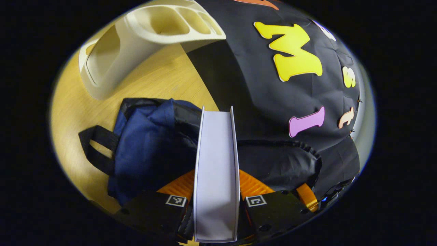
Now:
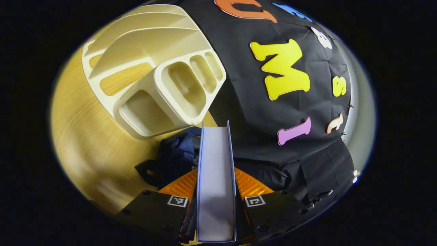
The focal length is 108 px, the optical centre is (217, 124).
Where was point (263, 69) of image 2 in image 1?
[270, 46]
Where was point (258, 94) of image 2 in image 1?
[266, 73]
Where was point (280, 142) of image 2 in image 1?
[291, 134]
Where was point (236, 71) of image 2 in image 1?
[241, 47]
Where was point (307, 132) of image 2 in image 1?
[320, 124]
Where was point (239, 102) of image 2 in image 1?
[244, 81]
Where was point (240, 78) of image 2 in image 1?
[245, 53]
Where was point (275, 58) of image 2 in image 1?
[282, 38]
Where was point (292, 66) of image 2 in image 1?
[301, 47]
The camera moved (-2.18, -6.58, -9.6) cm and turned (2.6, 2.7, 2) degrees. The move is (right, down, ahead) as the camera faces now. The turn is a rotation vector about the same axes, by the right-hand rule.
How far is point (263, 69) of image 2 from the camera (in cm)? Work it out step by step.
Same point in image 1: (270, 46)
Lens distortion: too large to triangulate
Estimated depth ≈ 41.7 cm
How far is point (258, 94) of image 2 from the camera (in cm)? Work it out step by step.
Same point in image 1: (266, 73)
Lens distortion: too large to triangulate
Estimated depth ≈ 49.5 cm
